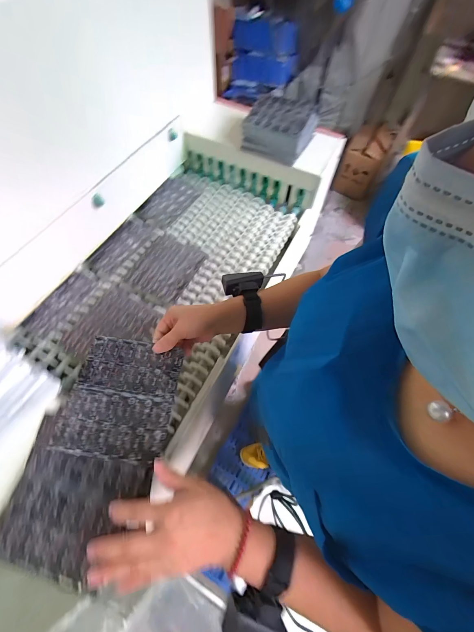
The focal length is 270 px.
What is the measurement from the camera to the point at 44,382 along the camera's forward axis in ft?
1.262

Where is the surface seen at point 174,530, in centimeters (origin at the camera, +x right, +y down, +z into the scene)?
(-6.8, 23.4, 29.7)

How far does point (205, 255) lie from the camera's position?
684mm

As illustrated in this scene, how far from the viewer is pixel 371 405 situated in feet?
0.672

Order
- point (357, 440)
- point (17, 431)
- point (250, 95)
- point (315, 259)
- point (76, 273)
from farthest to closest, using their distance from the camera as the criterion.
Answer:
1. point (250, 95)
2. point (315, 259)
3. point (76, 273)
4. point (17, 431)
5. point (357, 440)

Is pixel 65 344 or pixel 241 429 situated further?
pixel 241 429

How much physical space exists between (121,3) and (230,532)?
1.002m

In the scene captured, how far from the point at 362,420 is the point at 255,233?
24.06 inches

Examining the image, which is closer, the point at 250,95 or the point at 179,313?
the point at 179,313

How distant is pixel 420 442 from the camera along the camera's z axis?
0.585 feet

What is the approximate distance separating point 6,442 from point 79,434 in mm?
100

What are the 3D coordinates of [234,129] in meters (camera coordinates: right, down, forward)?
(-0.006, -0.520, 0.758)

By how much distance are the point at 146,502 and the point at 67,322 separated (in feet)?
1.421

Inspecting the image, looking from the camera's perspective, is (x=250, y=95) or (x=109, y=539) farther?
(x=250, y=95)

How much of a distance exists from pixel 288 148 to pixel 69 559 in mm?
874

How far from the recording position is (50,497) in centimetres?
34.2

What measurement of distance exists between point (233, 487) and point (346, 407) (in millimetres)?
1274

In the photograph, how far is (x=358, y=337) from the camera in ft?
0.729

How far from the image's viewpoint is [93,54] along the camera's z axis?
2.222ft

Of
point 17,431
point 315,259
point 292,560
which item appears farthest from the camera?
point 315,259

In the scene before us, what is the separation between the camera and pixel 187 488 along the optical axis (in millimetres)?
320

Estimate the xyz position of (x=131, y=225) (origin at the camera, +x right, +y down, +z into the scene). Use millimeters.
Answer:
(-282, -242, 726)

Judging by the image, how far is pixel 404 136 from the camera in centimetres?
180.7
